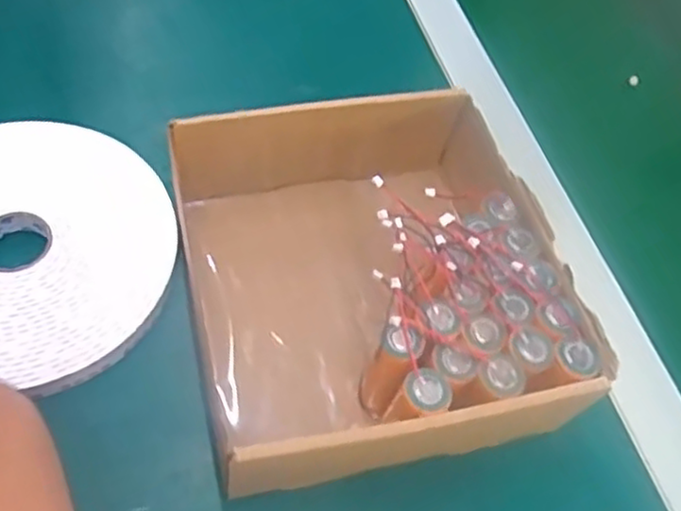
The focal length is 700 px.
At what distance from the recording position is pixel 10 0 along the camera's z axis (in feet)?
1.769

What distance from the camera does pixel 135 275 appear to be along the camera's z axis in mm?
394

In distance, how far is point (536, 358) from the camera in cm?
34.2

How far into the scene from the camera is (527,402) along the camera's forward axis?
12.94 inches

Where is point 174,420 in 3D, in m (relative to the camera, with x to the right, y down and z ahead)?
(-0.089, 0.088, 0.369)

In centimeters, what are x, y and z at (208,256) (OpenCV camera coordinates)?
(-8.0, 0.1, 41.8)

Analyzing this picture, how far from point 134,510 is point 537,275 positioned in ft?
0.768

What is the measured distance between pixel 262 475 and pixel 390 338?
3.38 inches

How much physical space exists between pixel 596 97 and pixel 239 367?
2.037ft

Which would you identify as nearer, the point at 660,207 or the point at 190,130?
the point at 190,130

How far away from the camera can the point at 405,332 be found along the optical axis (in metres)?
0.337

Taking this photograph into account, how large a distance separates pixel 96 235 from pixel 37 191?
5.0 cm

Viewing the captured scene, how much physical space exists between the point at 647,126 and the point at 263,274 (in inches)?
23.68

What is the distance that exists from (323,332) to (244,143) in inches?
4.77

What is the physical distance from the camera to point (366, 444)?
31.1cm

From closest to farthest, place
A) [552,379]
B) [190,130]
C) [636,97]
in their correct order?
[552,379] < [190,130] < [636,97]

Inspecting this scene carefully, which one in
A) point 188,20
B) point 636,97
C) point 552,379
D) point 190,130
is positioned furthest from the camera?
point 636,97

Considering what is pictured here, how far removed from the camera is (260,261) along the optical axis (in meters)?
0.422

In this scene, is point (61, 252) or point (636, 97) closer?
point (61, 252)

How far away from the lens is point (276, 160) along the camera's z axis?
17.16 inches

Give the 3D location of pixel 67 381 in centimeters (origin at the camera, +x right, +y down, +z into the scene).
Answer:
(-14.5, 6.7, 36.3)

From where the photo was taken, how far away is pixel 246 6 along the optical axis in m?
0.576

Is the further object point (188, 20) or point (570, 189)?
point (570, 189)
